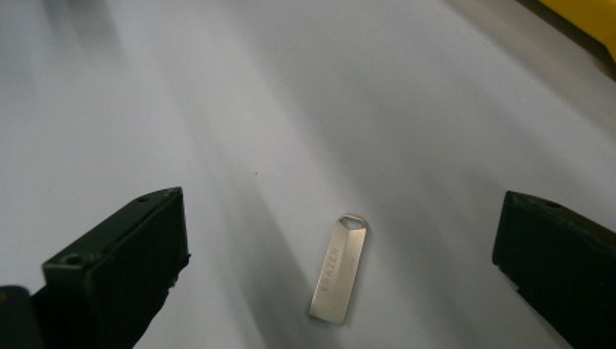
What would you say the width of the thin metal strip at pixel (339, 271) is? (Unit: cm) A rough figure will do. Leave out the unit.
1
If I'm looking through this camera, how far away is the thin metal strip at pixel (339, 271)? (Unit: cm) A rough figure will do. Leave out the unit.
11
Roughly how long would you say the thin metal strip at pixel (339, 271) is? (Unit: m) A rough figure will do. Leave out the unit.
0.04
